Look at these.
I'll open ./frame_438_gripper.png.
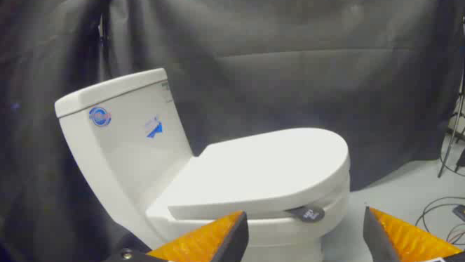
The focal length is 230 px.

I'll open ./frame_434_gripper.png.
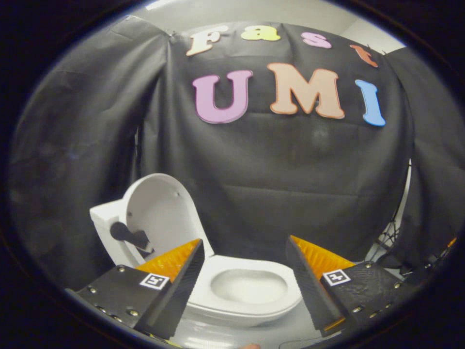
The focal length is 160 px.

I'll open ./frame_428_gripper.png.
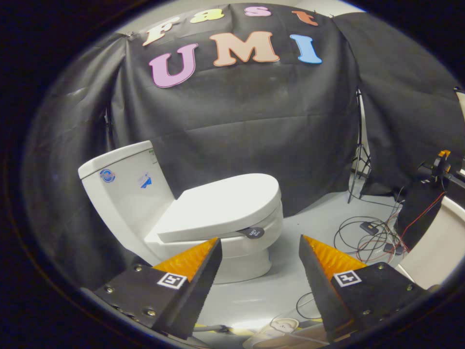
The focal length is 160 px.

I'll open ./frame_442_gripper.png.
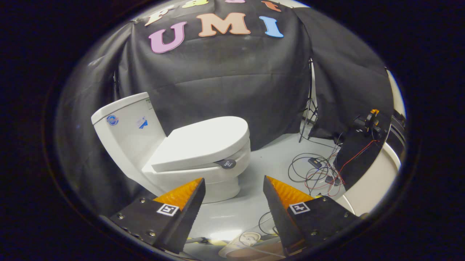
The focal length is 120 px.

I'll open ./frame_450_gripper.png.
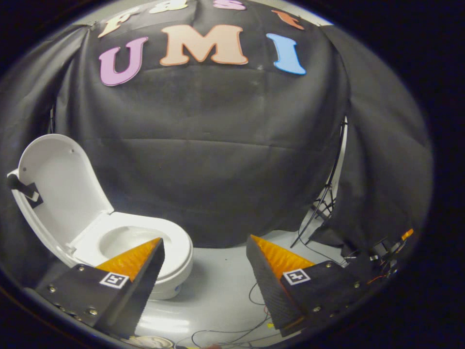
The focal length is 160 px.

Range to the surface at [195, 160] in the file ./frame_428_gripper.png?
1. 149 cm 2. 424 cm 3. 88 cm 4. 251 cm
3. 88 cm
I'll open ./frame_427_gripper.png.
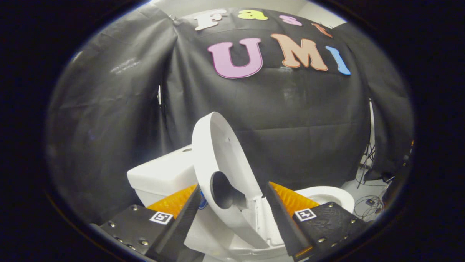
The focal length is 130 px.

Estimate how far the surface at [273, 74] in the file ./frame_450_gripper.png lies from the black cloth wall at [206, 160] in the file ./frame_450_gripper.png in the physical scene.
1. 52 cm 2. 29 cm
1. 52 cm
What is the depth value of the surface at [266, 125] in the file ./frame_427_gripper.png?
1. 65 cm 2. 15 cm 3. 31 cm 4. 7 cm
1. 65 cm
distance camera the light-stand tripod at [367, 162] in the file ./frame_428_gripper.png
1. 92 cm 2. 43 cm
1. 92 cm
